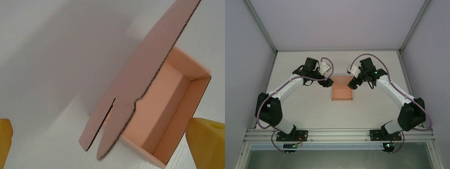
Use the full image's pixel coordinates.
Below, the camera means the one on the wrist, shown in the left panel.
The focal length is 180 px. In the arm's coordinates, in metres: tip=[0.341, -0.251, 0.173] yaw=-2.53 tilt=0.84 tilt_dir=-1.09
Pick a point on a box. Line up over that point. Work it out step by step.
Box: pixel (165, 103)
Going straight down, the gripper lands at: (79, 129)
Offset right in the picture ≈ 0.124 m
Offset up in the picture ≈ 0.036 m
Picture right, in the arm's axes = (cos(yaw), sin(yaw)) = (cos(-2.53), sin(-2.53)) = (-0.819, -0.574)
Picture up, in the arm's axes = (-sin(yaw), cos(yaw)) = (0.574, -0.819)
Move = offset right · picture right + offset up · picture up = 0.124 · (-0.819, -0.574) + 0.036 · (0.574, -0.819) = (-0.081, -0.101) m
New position = tip + move = (0.341, -0.251) + (-0.081, -0.101) = (0.260, -0.352) m
Distance to move = √((-0.081)² + (-0.101)²) = 0.129 m
Lined up already (within 0.02 m)? 0.129 ≥ 0.02, so no
